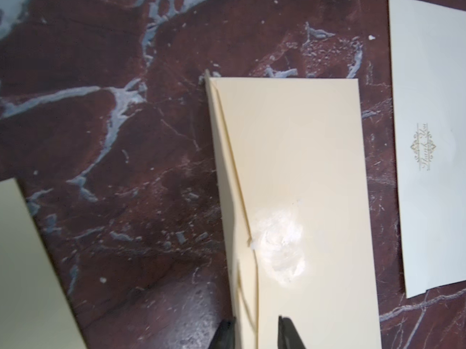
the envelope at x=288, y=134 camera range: 6.3 inches
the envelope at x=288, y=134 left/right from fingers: right by 0.9 inches
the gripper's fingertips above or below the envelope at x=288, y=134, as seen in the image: below
